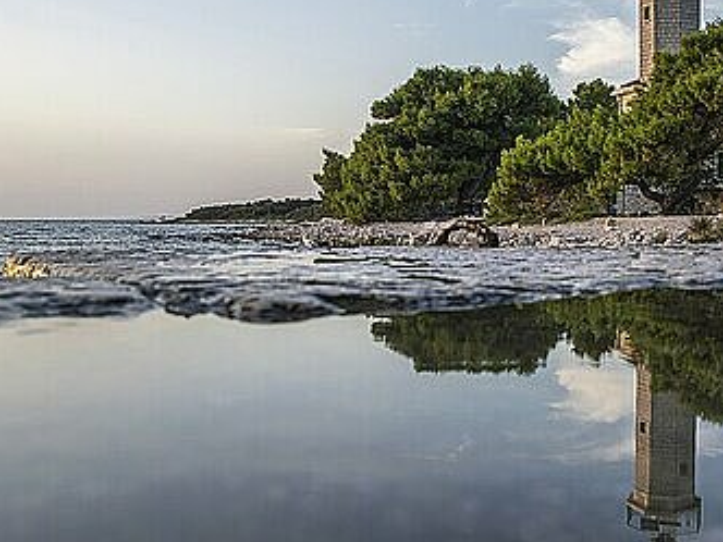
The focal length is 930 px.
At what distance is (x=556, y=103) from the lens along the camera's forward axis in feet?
137

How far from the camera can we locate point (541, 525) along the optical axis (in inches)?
69.3

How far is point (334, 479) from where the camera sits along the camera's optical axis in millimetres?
2126

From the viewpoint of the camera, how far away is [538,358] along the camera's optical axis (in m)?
3.89

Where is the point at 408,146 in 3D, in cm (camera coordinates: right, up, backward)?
(203, 533, -3958)

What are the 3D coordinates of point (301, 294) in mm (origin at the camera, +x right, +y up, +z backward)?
(-411, -166, -6609)

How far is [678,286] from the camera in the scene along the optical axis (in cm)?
755

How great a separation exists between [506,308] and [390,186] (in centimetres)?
3201

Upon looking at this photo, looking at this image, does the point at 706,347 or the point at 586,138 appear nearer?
the point at 706,347

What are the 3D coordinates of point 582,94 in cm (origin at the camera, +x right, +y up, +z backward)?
(1198, 959, -4905)

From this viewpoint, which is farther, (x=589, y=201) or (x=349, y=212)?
(x=349, y=212)

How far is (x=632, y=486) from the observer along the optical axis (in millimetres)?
1976

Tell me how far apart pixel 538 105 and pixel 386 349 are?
126 ft

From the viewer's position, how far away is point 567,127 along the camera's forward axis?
98.3ft

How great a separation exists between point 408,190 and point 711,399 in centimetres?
3485

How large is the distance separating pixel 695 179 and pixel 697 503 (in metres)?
27.3

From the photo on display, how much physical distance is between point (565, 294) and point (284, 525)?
5.38 m

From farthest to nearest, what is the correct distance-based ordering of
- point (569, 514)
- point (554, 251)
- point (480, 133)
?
point (480, 133) > point (554, 251) > point (569, 514)

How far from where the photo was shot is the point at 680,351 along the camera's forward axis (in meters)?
3.93

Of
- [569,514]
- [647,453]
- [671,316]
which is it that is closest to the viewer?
[569,514]

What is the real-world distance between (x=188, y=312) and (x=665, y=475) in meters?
4.29

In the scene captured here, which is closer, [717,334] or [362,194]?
[717,334]

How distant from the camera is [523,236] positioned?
24.1 meters
